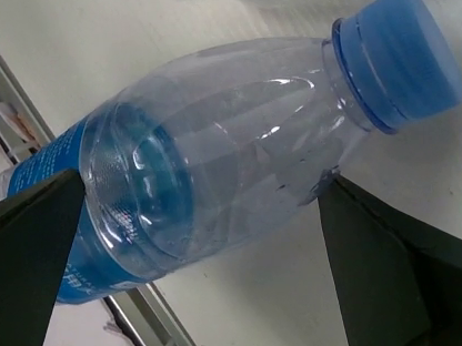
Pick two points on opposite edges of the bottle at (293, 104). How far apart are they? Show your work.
Actual span ≈ 12.4 cm
Edges: (77, 229), (434, 23)
Apparent span = √((434 − 77)² + (229 − 23)²) = 412 px
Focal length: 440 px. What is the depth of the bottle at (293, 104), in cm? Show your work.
Depth = focal length × actual span ÷ apparent span = 440 × 12.4 ÷ 412 = 13.2 cm
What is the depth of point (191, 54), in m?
0.167
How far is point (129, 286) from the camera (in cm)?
15.8
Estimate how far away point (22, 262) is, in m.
0.105
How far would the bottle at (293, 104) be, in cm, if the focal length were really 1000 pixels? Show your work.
Depth = focal length × actual span ÷ apparent span = 1000 × 12.4 ÷ 412 = 30.1 cm
